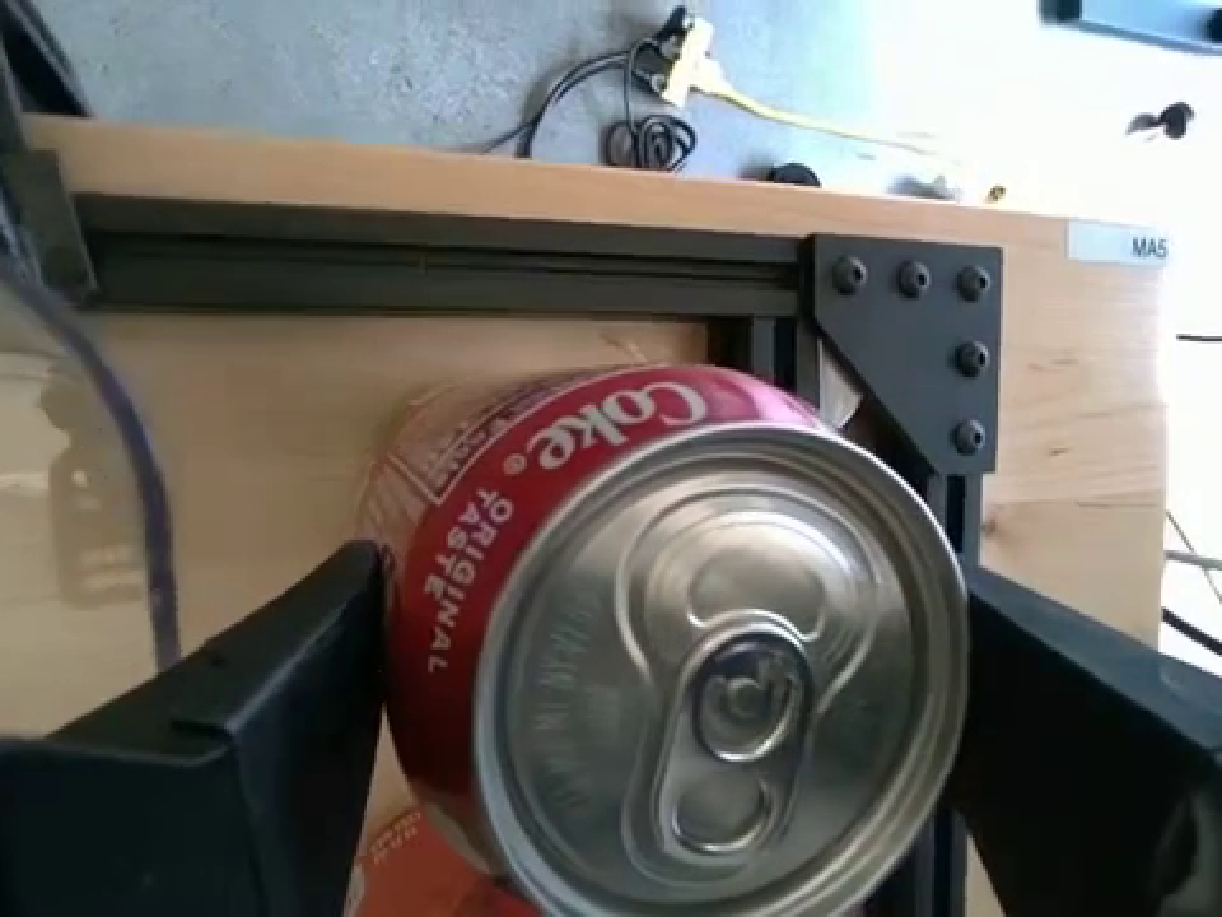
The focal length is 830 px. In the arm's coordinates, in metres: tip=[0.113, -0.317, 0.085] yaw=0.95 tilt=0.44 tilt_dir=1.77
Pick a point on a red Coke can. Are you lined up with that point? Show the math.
Red Coke can: at (642, 587)
Spot straight below the gripper: (668, 600)
Offset right in the image ~ -0.013 m
Offset up in the image ~ 0.008 m
Image right, in the arm's axes = (cos(yaw), sin(yaw)) = (cos(0.95), sin(0.95)) = (0.582, 0.813)
Image up, in the arm's axes = (-sin(yaw), cos(yaw)) = (-0.813, 0.582)
Move = offset right * image right + offset up * image up = -0.013 * (0.582, 0.813) + 0.008 * (-0.813, 0.582) = (-0.014, -0.006) m
New position = tip + move = (0.113, -0.317) + (-0.014, -0.006) = (0.099, -0.323) m
Length of the move = sqrt((-0.014)**2 + (-0.006)**2) = 0.015 m
Lined up (within 0.02 m)? 0.015 < 0.02, so yes
